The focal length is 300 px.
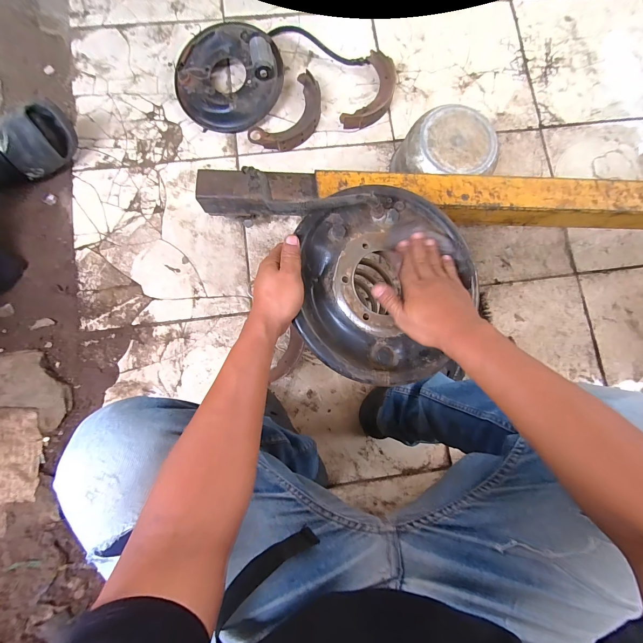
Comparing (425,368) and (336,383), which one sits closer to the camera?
(425,368)

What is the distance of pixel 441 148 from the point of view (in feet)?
2.107

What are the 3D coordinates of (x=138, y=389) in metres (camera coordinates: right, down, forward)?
(-0.407, 0.152, 0.675)

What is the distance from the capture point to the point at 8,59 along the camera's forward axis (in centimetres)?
74.1

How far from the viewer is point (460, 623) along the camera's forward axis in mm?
255

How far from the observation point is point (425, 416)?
0.519 metres

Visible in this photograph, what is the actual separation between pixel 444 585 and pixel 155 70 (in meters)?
1.150

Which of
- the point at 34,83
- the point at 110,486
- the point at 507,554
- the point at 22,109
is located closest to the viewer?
the point at 110,486

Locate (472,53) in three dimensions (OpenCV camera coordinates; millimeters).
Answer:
(401, -712, 805)

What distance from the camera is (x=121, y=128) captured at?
748 mm

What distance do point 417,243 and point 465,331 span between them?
15.1 centimetres

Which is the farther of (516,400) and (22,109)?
(22,109)

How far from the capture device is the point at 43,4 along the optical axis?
2.496ft

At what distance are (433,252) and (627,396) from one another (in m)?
0.265

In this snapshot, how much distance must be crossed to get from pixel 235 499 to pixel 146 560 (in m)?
0.071

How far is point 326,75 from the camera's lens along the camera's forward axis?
2.573 ft

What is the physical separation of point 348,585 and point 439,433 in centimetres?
26.9

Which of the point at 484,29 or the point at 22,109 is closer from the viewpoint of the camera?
the point at 22,109

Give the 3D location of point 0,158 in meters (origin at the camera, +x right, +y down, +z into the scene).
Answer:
(-0.673, -0.342, 0.634)

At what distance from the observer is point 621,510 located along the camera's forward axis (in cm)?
21.5

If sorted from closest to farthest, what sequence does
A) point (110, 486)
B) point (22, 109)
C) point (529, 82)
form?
1. point (110, 486)
2. point (22, 109)
3. point (529, 82)

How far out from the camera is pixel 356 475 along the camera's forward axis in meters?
0.664

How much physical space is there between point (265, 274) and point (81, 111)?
80.8 centimetres
